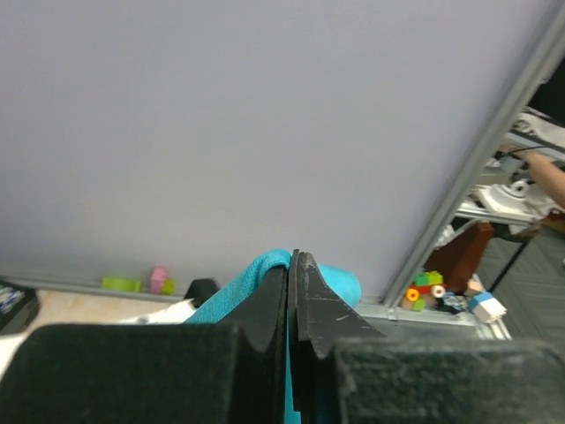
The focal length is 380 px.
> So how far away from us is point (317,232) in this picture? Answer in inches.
approx. 29.7 in
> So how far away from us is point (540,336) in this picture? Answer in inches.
approx. 76.1 in
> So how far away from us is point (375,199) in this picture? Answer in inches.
approx. 27.9 in
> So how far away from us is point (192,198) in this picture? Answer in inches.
approx. 27.1 in
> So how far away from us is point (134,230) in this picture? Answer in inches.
approx. 28.8 in
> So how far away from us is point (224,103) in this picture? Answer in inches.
approx. 22.8 in
